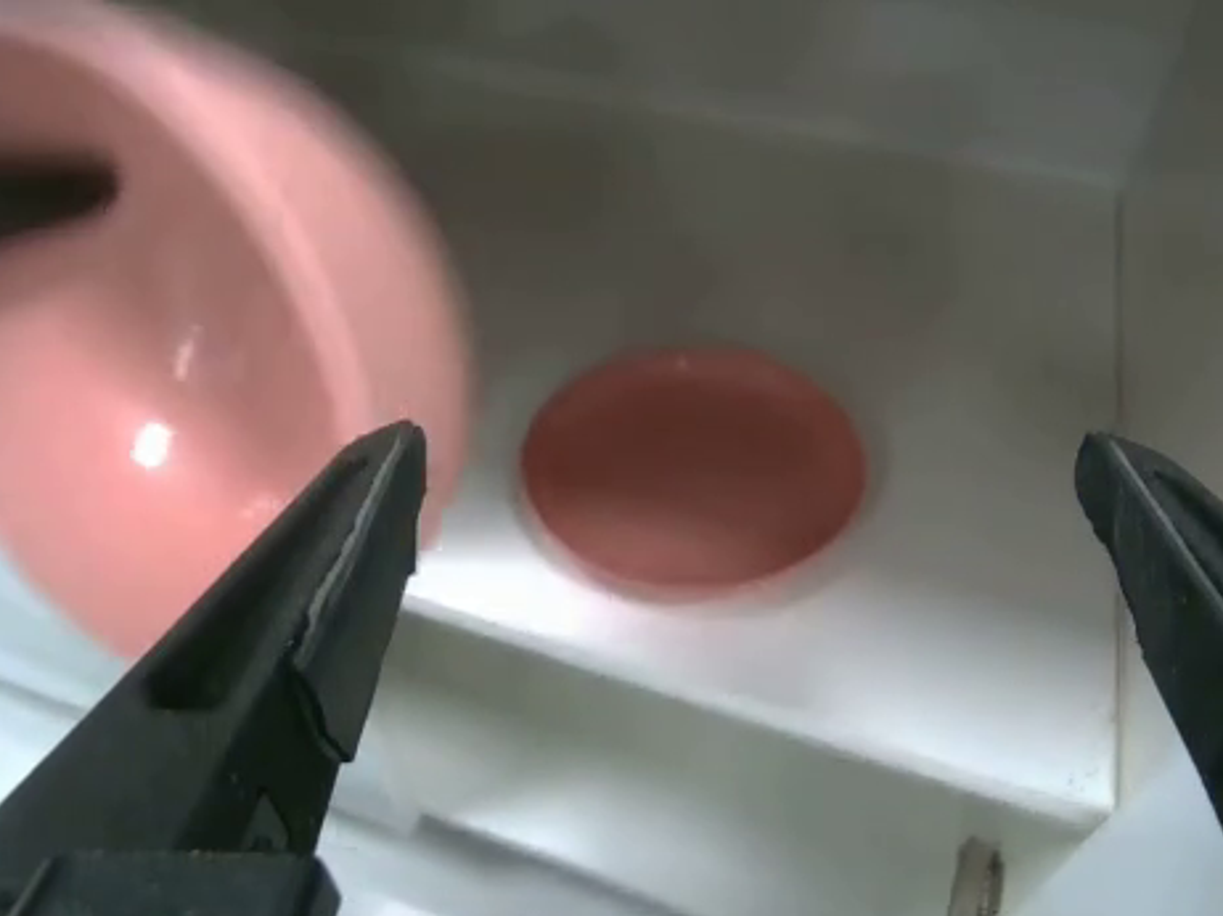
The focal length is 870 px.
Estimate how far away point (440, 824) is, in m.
0.643
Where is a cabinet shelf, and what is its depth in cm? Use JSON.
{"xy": [911, 692], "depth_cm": 38.8}
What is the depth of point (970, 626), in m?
0.412
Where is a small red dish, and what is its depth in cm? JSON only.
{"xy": [694, 475], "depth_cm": 46.8}
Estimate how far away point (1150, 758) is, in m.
0.321
